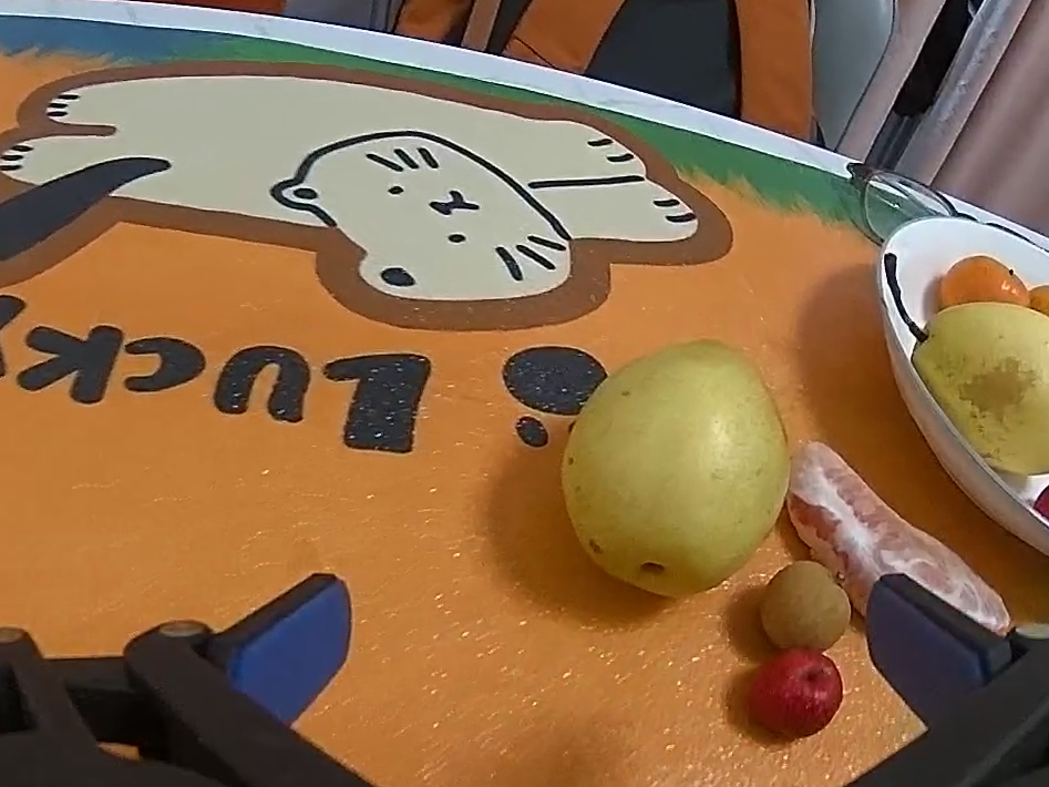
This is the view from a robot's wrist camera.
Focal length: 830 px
Query: Give your best guess for how wide the loose pear at (676, 469) is. Measure in centimetres. Leave out the unit.
Result: 6.3
